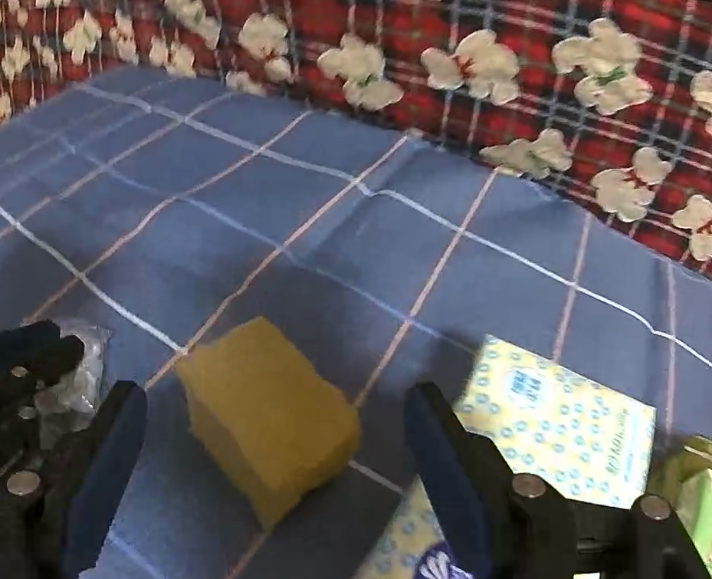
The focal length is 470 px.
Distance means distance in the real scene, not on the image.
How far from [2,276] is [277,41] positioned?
0.990 ft

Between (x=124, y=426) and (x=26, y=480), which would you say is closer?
(x=26, y=480)

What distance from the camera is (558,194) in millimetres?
366

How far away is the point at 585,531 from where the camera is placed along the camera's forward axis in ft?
0.24

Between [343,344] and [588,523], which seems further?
[343,344]

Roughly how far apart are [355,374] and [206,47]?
0.38m

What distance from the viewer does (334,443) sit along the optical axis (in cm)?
15.3

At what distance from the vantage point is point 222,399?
158 mm

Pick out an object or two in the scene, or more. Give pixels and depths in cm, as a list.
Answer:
- sponge [272, 419]: 15.5 cm

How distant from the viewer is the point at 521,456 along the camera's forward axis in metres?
0.16

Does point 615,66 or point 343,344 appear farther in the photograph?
point 615,66

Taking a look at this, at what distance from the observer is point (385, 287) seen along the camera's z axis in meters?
0.28

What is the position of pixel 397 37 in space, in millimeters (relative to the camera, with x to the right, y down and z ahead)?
(38, -192, 326)

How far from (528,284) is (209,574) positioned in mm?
248

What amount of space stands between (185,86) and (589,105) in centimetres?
39.1

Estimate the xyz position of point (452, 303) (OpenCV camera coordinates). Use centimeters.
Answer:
(5.8, 0.8, 27.8)

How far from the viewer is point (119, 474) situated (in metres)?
0.09

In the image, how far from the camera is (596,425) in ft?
0.55
